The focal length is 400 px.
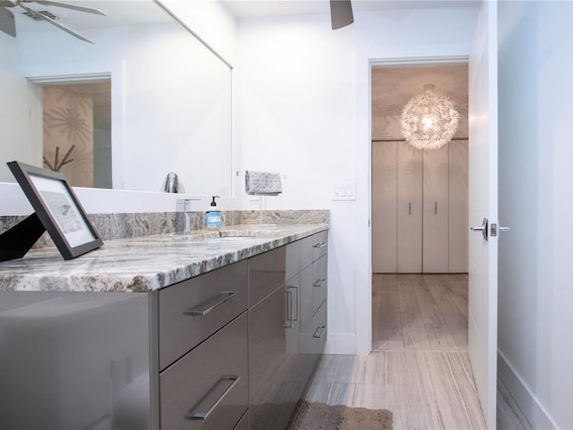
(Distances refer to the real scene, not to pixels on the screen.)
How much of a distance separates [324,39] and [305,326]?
1949 mm

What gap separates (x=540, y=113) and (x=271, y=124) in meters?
1.68

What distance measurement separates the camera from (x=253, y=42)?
285 centimetres

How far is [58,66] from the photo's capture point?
4.26 feet

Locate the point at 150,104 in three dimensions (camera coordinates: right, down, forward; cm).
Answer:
(-63, -51, 186)

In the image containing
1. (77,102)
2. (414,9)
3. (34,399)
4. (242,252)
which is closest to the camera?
(34,399)

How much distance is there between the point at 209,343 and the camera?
901 millimetres

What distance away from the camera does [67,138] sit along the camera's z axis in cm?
135

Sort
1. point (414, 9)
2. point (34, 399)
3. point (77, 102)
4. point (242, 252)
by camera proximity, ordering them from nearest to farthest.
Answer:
point (34, 399), point (242, 252), point (77, 102), point (414, 9)

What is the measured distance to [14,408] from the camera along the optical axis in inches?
29.2

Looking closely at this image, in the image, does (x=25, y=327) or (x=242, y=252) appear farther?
(x=242, y=252)

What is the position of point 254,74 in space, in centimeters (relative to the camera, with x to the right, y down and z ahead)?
(-23, -101, 286)

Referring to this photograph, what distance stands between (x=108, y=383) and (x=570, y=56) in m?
1.74

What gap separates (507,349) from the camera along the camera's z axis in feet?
7.08

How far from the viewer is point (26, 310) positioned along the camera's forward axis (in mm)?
734

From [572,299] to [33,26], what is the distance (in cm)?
199

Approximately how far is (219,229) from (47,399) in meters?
1.49

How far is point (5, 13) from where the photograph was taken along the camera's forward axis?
112cm

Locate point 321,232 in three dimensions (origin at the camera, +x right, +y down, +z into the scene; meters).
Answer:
(0.22, 0.11, 2.44)

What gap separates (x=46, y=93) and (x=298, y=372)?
148 cm

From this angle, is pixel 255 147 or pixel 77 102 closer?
pixel 77 102

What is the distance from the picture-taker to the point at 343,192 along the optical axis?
271cm

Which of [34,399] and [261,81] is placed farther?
[261,81]
